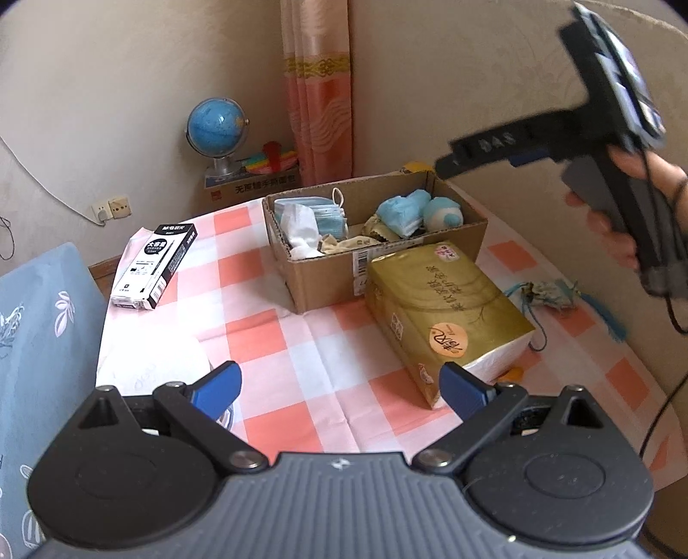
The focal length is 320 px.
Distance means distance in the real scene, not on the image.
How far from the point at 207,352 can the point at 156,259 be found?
0.166 metres

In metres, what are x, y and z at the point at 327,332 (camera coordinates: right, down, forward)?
(-0.012, 0.041, 0.304)

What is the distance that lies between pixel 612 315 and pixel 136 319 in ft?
1.907

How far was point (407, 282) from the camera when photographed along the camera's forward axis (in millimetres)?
264

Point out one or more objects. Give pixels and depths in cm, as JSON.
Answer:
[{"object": "box", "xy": [327, 284], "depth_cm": 30.1}, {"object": "gold tissue pack", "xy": [443, 309], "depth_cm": 23.9}, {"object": "black-and-white carton", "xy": [155, 258], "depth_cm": 37.0}, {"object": "tasselled sachet", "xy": [551, 292], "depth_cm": 30.1}, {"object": "toy", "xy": [443, 213], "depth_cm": 33.9}]

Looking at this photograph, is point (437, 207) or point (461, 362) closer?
point (461, 362)

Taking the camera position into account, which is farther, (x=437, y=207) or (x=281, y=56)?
(x=281, y=56)

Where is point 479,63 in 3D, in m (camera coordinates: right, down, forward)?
(0.212, -0.345, 0.366)

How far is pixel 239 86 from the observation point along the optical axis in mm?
973

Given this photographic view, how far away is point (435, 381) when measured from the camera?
8.69 inches

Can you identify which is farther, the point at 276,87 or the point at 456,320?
the point at 276,87

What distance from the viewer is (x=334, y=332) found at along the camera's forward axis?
0.997ft

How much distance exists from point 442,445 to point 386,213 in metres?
0.315

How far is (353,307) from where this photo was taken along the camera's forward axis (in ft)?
1.064

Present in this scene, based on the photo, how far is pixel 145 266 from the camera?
14.12 inches

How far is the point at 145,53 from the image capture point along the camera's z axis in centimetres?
73.3

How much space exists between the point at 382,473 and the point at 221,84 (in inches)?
49.74

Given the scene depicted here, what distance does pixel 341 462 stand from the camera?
0.204 ft
